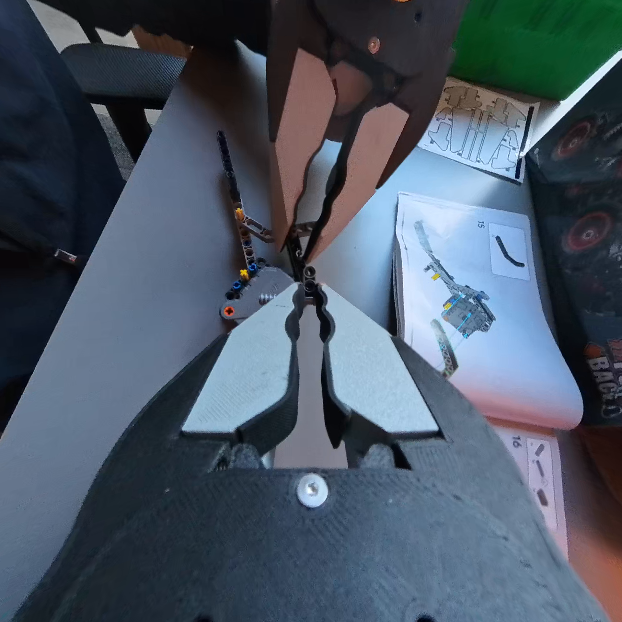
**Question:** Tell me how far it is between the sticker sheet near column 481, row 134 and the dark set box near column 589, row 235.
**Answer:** Approximately 15.2 cm.

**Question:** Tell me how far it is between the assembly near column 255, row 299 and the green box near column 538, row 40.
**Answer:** Approximately 36.5 cm.

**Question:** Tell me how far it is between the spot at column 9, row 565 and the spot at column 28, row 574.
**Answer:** Approximately 1.2 cm.

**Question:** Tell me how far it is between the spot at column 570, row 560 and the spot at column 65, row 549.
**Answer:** Approximately 27.1 cm.

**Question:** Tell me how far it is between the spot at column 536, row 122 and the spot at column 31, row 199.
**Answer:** Approximately 48.7 cm.

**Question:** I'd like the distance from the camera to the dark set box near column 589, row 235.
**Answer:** Depth: 19.7 cm.

